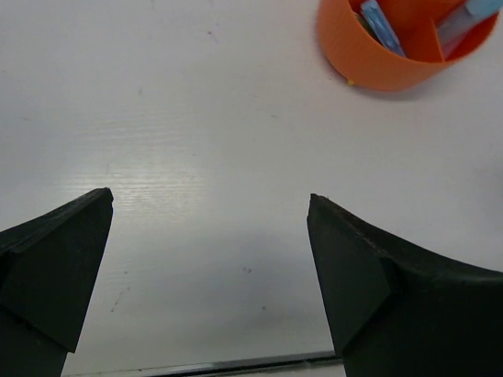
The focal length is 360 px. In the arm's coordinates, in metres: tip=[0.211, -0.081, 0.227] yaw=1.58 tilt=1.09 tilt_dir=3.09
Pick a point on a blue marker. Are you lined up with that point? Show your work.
Blue marker: at (372, 12)
Spot straight below the gripper: (191, 220)
Gap right in the picture ≈ 0.150 m
Gap up in the picture ≈ 0.176 m
Picture right, in the arm's axes = (cos(yaw), sin(yaw)) = (cos(1.58), sin(1.58)) = (-0.009, 1.000)
Picture up, in the arm's axes = (-sin(yaw), cos(yaw)) = (-1.000, -0.009)
Move = gap right × picture right + gap up × picture up = 0.150 × (-0.009, 1.000) + 0.176 × (-1.000, -0.009) = (-0.177, 0.148) m
Goal = tip + move = (0.211, -0.081) + (-0.177, 0.148) = (0.034, 0.067) m
Length of the move = √((-0.177)² + 0.148²) = 0.231 m
Lined up (within 0.02 m)? 0.231 ≥ 0.02, so no
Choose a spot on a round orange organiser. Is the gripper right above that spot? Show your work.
Round orange organiser: at (357, 56)
Spot straight below the gripper: (191, 220)
Gap right in the picture ≈ 0.149 m
Gap up in the picture ≈ 0.150 m
Picture right, in the arm's axes = (cos(yaw), sin(yaw)) = (cos(1.58), sin(1.58)) = (-0.009, 1.000)
Picture up, in the arm's axes = (-sin(yaw), cos(yaw)) = (-1.000, -0.009)
Move = gap right × picture right + gap up × picture up = 0.149 × (-0.009, 1.000) + 0.150 × (-1.000, -0.009) = (-0.151, 0.148) m
Goal = tip + move = (0.211, -0.081) + (-0.151, 0.148) = (0.060, 0.067) m
Length of the move = √((-0.151)² + 0.148²) = 0.211 m
Lined up (within 0.02 m)? 0.211 ≥ 0.02, so no
